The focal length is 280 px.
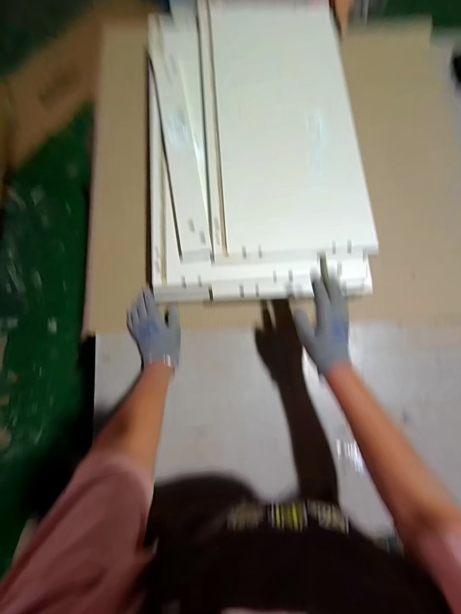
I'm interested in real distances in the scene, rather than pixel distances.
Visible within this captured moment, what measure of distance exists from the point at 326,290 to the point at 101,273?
1.516 feet

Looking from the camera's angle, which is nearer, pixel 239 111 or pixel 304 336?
pixel 304 336

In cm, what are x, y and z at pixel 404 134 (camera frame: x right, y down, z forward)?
(52.7, -52.0, 84.8)

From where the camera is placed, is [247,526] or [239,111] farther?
[239,111]

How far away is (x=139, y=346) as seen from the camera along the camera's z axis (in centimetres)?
58.1

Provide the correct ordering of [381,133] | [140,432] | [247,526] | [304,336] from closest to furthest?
1. [247,526]
2. [140,432]
3. [304,336]
4. [381,133]

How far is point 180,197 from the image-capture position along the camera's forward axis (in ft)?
1.92

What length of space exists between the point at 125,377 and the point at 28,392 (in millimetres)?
1006

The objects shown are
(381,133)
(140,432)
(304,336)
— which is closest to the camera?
(140,432)

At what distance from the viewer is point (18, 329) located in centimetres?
134.4

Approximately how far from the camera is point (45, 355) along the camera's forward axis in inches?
52.27

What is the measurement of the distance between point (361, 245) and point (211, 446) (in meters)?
0.50

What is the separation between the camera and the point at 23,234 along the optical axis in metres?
1.41

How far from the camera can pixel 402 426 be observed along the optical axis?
0.57 meters

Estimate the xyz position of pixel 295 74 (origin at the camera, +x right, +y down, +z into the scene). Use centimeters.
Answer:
(14.9, -53.6, 64.6)

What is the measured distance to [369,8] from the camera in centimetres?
178.8

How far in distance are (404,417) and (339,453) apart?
0.505 ft

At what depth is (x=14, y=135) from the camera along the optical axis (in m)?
1.41

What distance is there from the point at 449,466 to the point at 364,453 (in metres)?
0.28

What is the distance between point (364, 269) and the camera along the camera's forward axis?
581mm

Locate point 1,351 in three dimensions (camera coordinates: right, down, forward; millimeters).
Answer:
(-1046, 206, 1314)

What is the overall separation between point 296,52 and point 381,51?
0.42m

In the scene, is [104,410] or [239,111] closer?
[104,410]
